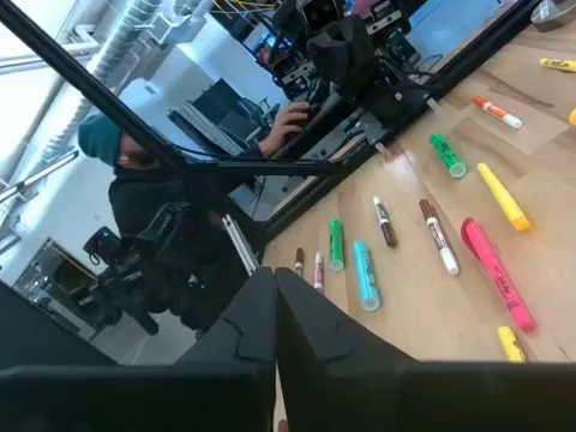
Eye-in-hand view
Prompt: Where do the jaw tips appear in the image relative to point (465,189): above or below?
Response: below

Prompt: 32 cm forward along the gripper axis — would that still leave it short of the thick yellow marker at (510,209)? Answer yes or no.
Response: no

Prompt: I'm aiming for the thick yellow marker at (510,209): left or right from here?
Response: right

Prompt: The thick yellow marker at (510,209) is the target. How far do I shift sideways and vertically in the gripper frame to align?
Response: 22.4 cm to the right and 5.4 cm down

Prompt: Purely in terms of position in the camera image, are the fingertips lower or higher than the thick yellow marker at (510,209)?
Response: lower

